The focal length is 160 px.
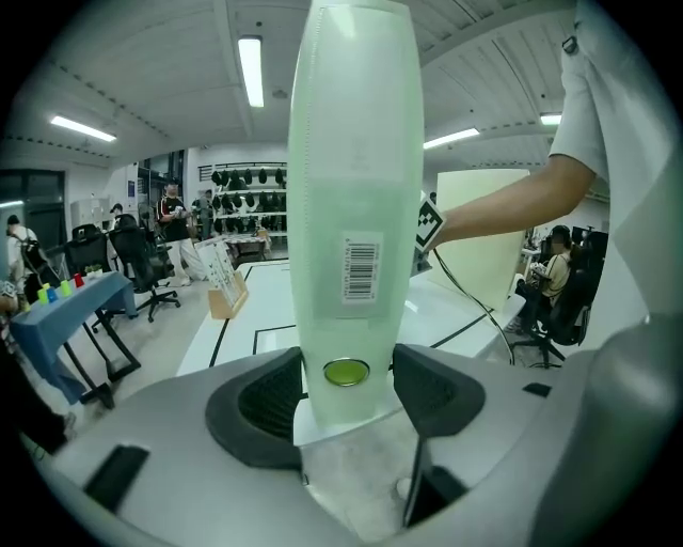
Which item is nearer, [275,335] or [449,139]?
[275,335]

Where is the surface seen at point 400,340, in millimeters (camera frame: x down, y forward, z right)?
(111, 229, 88)

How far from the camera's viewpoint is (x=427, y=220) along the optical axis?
203mm

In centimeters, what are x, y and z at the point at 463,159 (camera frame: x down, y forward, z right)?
(-298.9, 329.2, 328.1)

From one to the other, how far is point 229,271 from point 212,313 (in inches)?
3.68

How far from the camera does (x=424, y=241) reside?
0.216 m

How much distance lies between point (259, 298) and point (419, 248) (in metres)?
0.333

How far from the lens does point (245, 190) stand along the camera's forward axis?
2459mm

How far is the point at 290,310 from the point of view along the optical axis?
0.989ft

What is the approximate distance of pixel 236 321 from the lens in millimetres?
250

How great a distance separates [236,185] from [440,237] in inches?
130.28

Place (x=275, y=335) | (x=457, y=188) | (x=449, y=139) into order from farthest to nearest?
1. (x=449, y=139)
2. (x=457, y=188)
3. (x=275, y=335)

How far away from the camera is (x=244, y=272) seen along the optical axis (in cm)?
47.5

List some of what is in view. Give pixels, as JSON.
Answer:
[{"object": "white barcode sticker", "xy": [361, 271]}]

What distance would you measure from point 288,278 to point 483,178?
1.897 ft

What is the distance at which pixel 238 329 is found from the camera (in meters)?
0.231

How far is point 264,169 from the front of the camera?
8.022ft

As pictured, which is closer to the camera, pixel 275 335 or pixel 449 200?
pixel 275 335
